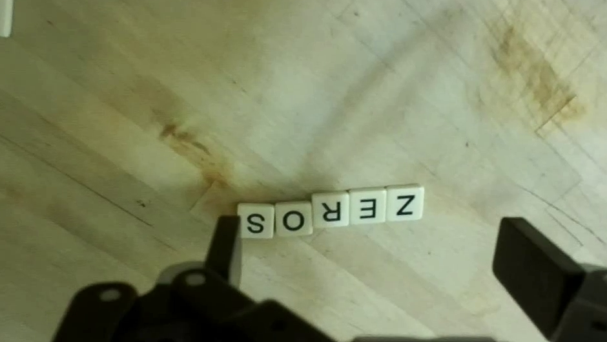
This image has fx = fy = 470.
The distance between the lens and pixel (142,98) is 0.210 m.
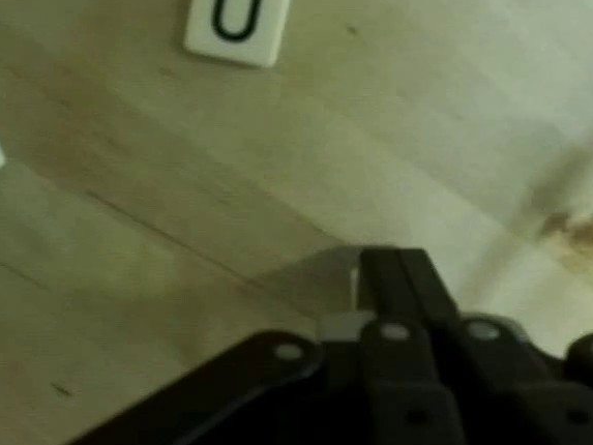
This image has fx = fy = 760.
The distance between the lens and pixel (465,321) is 0.133 m.
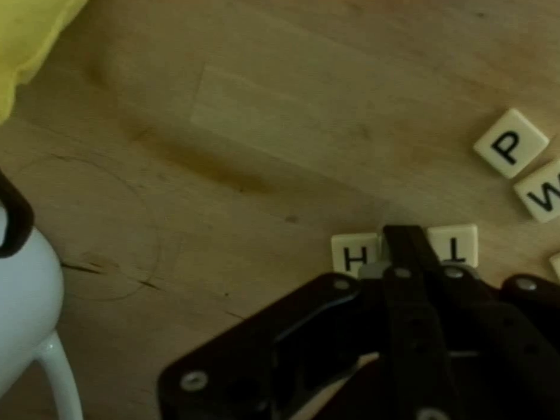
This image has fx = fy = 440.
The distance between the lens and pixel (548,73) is 0.139 m.
